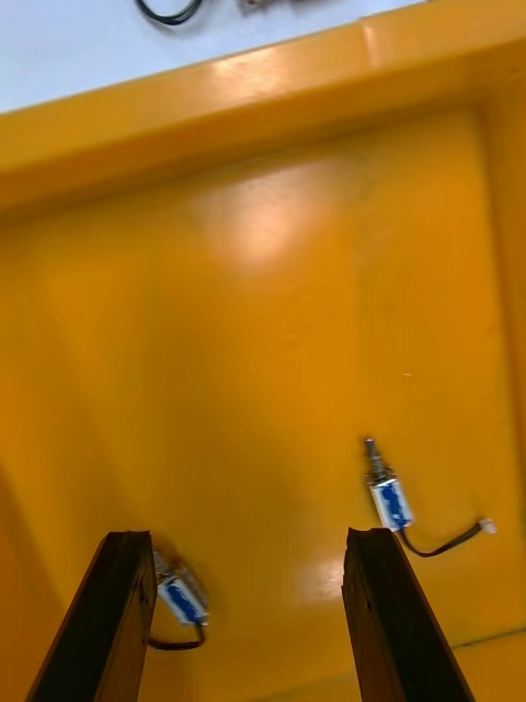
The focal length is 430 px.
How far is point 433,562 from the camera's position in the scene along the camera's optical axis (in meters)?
0.253

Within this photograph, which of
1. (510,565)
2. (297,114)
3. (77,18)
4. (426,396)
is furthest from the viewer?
(510,565)

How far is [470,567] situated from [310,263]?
0.207 meters

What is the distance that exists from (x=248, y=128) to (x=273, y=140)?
2.6 cm

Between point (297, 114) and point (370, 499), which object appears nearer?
point (297, 114)

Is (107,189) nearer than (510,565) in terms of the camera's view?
Yes

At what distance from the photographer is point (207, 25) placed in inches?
7.47

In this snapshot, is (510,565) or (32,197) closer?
(32,197)

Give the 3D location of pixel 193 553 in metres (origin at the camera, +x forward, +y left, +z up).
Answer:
(0.239, 0.033, -0.118)

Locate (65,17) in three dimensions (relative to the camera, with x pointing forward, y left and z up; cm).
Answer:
(18.6, 8.2, 14.1)

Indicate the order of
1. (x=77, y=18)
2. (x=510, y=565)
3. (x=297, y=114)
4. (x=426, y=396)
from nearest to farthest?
(x=297, y=114), (x=77, y=18), (x=426, y=396), (x=510, y=565)

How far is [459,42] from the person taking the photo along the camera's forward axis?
5.18 inches

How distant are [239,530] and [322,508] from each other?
0.048 meters

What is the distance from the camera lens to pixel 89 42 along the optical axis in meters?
0.188

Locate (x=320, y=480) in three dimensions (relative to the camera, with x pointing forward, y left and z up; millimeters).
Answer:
(236, -37, -77)

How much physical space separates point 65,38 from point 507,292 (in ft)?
0.791

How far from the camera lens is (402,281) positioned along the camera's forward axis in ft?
0.711

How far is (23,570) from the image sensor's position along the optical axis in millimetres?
226

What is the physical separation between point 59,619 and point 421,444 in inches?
8.86

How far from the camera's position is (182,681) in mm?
256

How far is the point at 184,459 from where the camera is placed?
0.743ft

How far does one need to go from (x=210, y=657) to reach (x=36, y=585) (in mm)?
110

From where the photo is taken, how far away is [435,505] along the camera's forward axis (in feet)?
0.805
